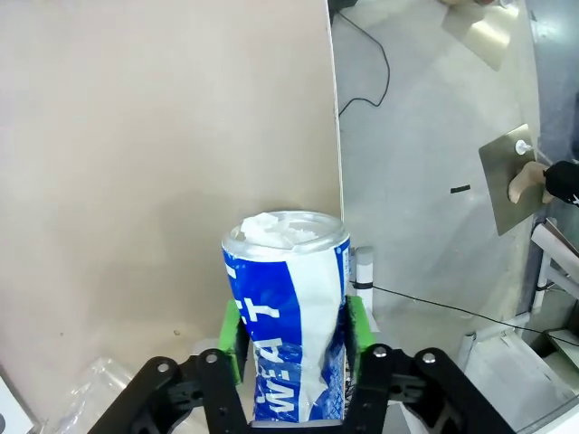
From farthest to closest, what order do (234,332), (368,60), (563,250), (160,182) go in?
1. (563,250)
2. (368,60)
3. (160,182)
4. (234,332)

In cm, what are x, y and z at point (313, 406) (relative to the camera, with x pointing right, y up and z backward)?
(1.1, -8.1, -13.0)

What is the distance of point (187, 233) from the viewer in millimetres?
155

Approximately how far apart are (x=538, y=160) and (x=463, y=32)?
2.014 ft

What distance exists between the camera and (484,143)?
103.5cm

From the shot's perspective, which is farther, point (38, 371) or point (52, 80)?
point (38, 371)

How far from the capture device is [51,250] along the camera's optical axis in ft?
0.500

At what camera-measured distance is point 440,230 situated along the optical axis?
3.692 feet

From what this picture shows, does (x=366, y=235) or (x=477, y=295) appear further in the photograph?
(x=477, y=295)

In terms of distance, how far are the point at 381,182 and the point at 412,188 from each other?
0.122m

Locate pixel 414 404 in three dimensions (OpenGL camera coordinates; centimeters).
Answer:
(4.2, -6.1, -9.4)

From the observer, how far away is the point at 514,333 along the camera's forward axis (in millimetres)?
1314

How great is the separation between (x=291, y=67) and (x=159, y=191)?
0.277 feet

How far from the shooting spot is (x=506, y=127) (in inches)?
40.12

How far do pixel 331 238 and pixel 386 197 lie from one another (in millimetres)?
1016

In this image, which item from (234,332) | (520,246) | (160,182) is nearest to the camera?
(234,332)

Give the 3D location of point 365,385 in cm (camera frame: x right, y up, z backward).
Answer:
(2.2, -4.6, -8.4)

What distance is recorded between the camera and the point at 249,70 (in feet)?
0.441

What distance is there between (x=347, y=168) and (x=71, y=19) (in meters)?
0.973

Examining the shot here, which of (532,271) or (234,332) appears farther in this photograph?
(532,271)

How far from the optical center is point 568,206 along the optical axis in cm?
114.4

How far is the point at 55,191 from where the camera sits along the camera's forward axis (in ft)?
0.469

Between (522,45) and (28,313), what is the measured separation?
60.60 inches
